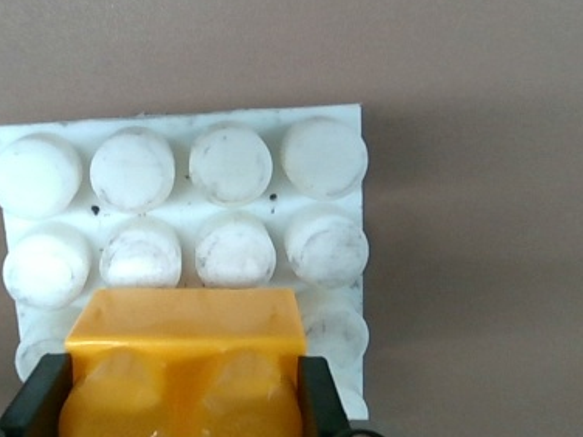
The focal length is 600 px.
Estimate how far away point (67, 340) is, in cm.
15.4
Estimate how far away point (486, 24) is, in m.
0.214
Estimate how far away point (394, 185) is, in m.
0.224
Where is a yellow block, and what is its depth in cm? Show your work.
Location: (177, 368)
Edge pixels: (75, 385), (295, 385)
Size in pixels = 295 - 75 = 220 px
True size ≈ 5.2 cm
Distance from the camera = focal length × true size / size in pixels = 600 × 5.2 / 220 = 14.2 cm
